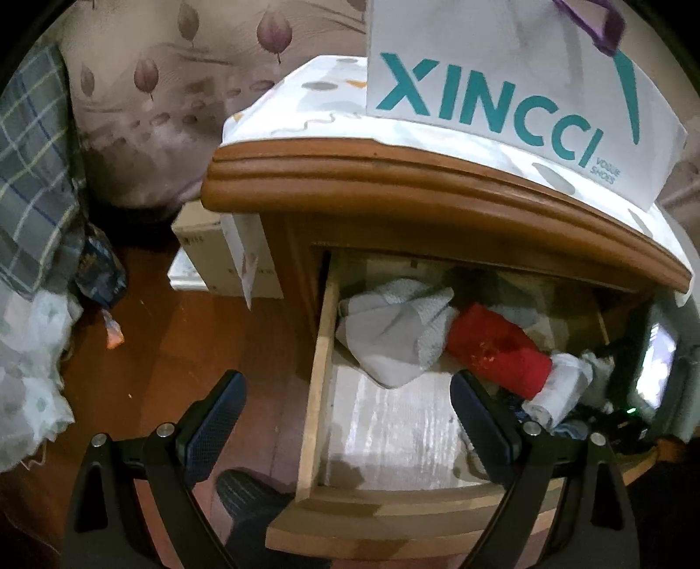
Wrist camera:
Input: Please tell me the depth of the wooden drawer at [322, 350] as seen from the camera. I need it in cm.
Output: In camera coordinates, the wooden drawer at [322, 350] has a depth of 21.5 cm.
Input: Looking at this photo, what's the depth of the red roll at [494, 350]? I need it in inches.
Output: The distance from the camera to the red roll at [494, 350] is 9.1 in.
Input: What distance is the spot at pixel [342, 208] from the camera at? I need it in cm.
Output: In this image, the depth of the spot at pixel [342, 208] is roughly 11.4 cm.
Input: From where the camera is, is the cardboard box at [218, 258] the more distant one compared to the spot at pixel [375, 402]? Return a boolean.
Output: True
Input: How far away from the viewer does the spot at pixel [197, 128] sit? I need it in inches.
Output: The spot at pixel [197, 128] sits 15.7 in from the camera.
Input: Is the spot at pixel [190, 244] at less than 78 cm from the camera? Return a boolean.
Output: True
